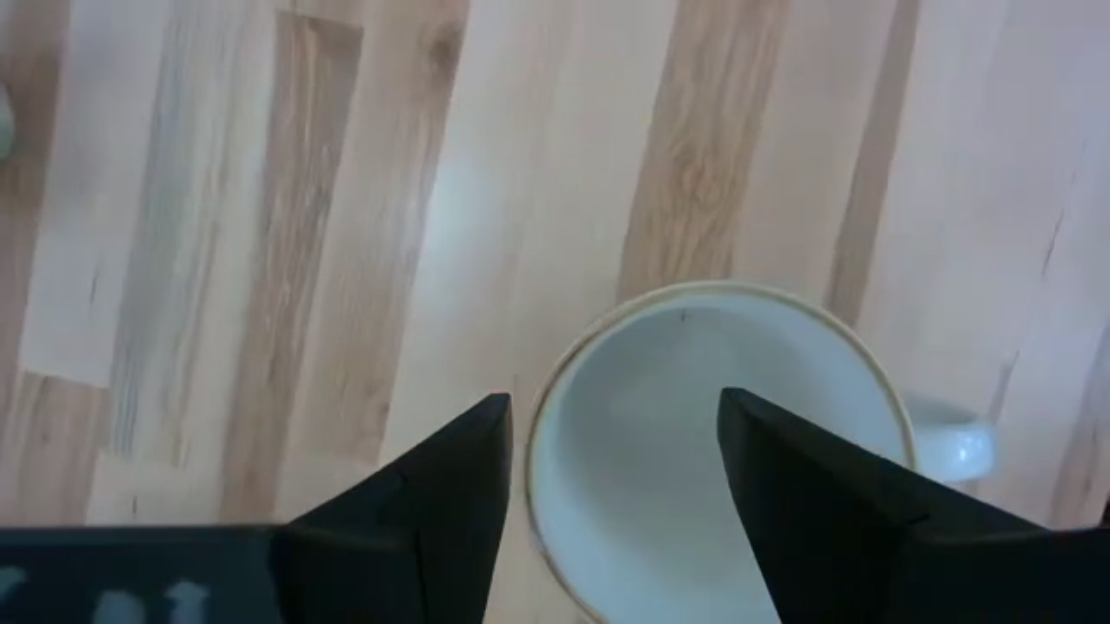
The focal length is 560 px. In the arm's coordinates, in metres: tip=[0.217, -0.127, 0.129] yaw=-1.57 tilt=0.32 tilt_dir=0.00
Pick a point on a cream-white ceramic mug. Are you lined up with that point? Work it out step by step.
Cream-white ceramic mug: pixel (637, 527)
Going straight down, the gripper lands at: (583, 351)
Gap right in the image ≈ 0.025 m
Gap up in the image ≈ -0.081 m
Image right, in the arm's axes = (cos(yaw), sin(yaw)) = (cos(-1.57), sin(-1.57)) = (0.001, -1.000)
Image up, in the arm's axes = (-sin(yaw), cos(yaw)) = (1.000, 0.001)
Move = gap right × image right + gap up × image up = 0.025 × (0.001, -1.000) + (-0.081) × (1.000, 0.001) = (-0.081, -0.025) m
New position = tip + move = (0.217, -0.127) + (-0.081, -0.025) = (0.136, -0.152) m
Length of the move = √((-0.081)² + (-0.025)²) = 0.085 m
Lined up (within 0.02 m)? 0.085 ≥ 0.02, so no
